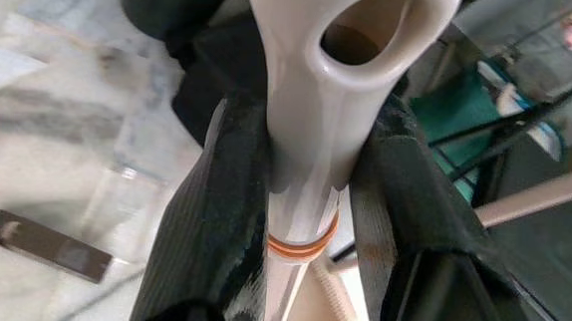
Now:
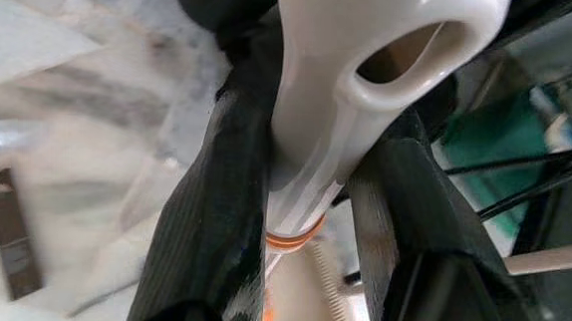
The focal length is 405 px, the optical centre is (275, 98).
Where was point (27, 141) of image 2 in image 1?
out of view
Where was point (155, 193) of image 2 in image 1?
[117, 205]
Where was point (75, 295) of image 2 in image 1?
[38, 318]
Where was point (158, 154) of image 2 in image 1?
[116, 166]
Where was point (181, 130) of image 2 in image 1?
[138, 139]
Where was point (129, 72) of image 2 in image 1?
[78, 87]
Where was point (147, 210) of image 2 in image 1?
[109, 224]
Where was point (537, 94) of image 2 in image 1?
[485, 66]
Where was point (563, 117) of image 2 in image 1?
[510, 86]
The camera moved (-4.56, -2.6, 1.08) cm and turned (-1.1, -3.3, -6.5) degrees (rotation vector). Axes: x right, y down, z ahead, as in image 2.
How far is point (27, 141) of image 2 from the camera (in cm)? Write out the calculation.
In image 1: out of view, so can't triangulate
Depth ≈ 68.2 cm
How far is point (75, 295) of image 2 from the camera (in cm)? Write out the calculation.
In image 1: (38, 318)
Lens distortion: small
With the camera's turn undone = (38, 318) rotated by (1.1, 3.3, 6.5) degrees = (49, 275)
Shift in x = 49 - 75 = -26 px
Pixels from centre = 49 - 275 = -226 px
Depth = (focal length * move right - pixels from centre * move ahead) / shift = (405 * (-4.56) - (-226) * 1.08) / (-26) = (-1846.8 - (-244.08)) / (-26) = -1602.72 / (-26) = 61.6 cm
